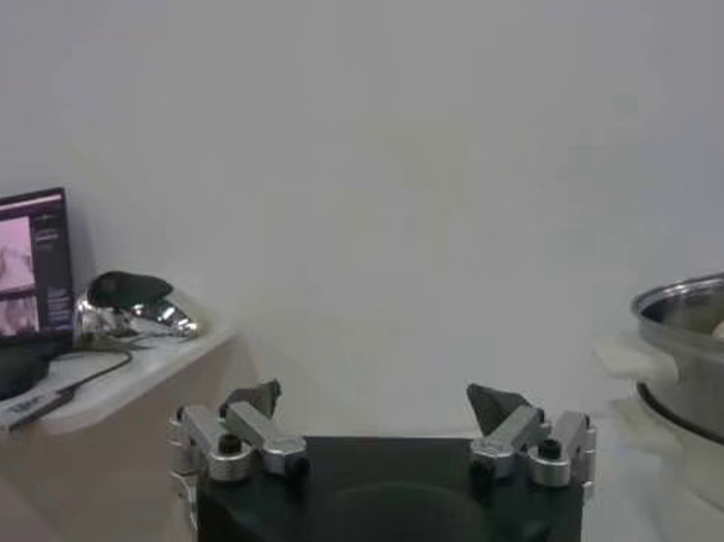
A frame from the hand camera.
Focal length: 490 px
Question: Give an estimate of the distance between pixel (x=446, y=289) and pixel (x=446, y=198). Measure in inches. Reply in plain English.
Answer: It comes to 5.2 inches.

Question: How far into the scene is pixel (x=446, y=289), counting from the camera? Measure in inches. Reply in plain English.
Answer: I'd estimate 28.1 inches.

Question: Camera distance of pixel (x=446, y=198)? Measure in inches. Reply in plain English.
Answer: Estimated at 27.6 inches.

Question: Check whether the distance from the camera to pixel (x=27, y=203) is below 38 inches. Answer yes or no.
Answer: Yes.

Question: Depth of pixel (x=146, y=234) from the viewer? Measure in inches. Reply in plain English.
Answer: 30.6 inches, roughly.

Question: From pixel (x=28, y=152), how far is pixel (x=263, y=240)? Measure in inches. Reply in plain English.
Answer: About 16.9 inches, straight-line.

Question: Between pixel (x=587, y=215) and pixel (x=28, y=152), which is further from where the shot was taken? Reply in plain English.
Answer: pixel (x=28, y=152)

